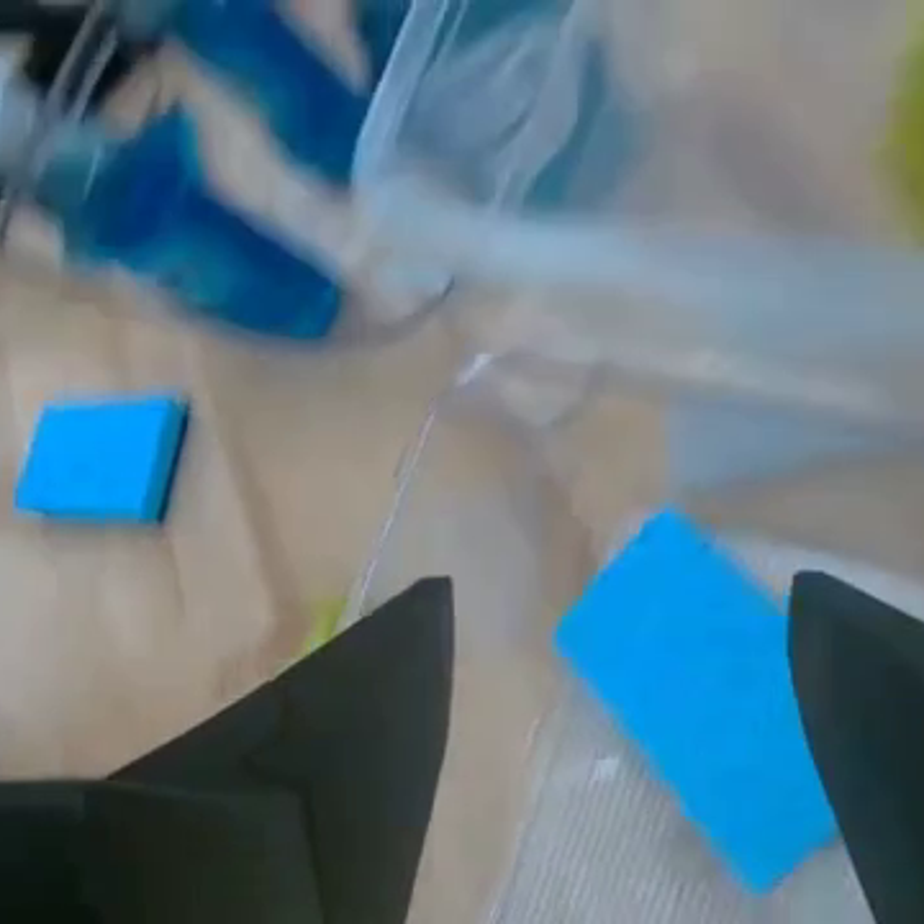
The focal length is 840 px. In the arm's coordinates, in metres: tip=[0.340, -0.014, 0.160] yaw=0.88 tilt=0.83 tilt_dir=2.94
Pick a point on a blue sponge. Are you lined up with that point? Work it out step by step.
Blue sponge: at (673, 627)
Where the gripper would land if lowered vertically: (845, 702)
Error right in the picture ≈ -0.045 m
Error up in the picture ≈ 0.022 m
Picture right, in the arm's axes = (cos(yaw), sin(yaw)) = (cos(0.88), sin(0.88)) = (0.637, 0.771)
Picture up, in the arm's axes = (-sin(yaw), cos(yaw)) = (-0.771, 0.637)
Move = error right × picture right + error up × picture up = -0.045 × (0.637, 0.771) + 0.022 × (-0.771, 0.637) = (-0.046, -0.021) m
Target = tip + move = (0.340, -0.014) + (-0.046, -0.021) = (0.294, -0.035) m
Length of the move = √((-0.046)² + (-0.021)²) = 0.051 m
Lined up (within 0.02 m)? 0.051 ≥ 0.02, so no
